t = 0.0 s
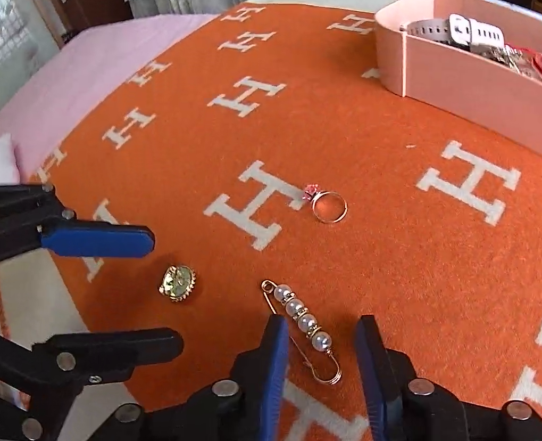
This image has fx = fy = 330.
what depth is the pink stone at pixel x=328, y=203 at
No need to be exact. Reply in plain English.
Depth: 16 cm.
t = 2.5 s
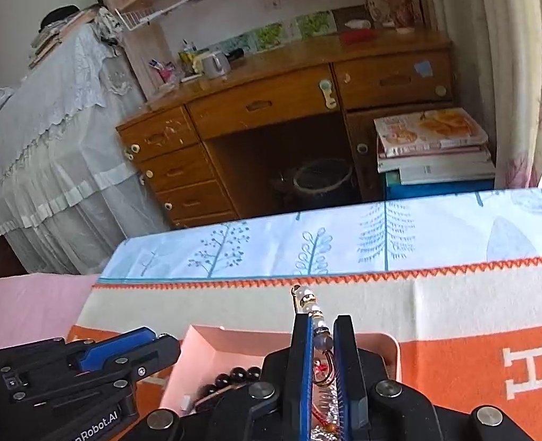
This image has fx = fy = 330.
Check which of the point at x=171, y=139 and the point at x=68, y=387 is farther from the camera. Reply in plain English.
Looks like the point at x=171, y=139.
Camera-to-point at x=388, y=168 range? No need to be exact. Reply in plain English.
71 cm or so.
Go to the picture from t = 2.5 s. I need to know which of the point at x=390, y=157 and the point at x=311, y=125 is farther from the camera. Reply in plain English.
The point at x=311, y=125 is the farther one.
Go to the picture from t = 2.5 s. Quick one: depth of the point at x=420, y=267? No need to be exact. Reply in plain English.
Around 29 cm.
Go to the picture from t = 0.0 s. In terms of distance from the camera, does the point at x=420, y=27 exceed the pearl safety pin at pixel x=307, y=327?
yep
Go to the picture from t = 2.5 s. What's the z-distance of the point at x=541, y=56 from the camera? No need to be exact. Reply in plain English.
About 31 cm.
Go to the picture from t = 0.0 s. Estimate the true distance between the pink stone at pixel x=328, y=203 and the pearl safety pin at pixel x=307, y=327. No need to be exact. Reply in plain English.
roughly 7 cm
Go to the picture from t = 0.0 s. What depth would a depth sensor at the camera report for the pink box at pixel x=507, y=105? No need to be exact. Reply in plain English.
14 cm.
